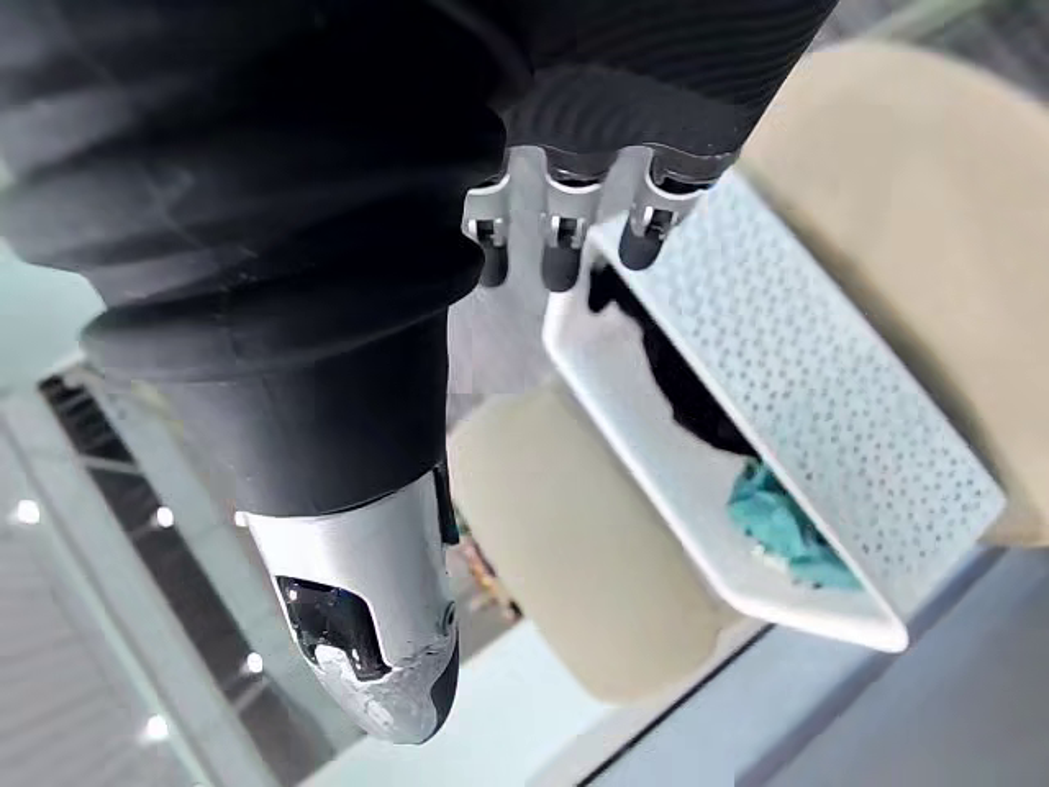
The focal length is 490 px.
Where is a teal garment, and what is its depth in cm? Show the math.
Location: (762, 509)
Endpoints: (738, 479), (824, 586)
Span in the image = sqrt((824 - 738)^2 + (586 - 479)^2) = 137 px
Physical span ≈ 12.9 cm
Distance = focal length * physical span / span in the image = 490 * 12.9 / 137 = 46.1 cm
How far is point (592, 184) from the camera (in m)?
0.140
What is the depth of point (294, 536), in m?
0.069
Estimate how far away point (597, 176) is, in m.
0.134
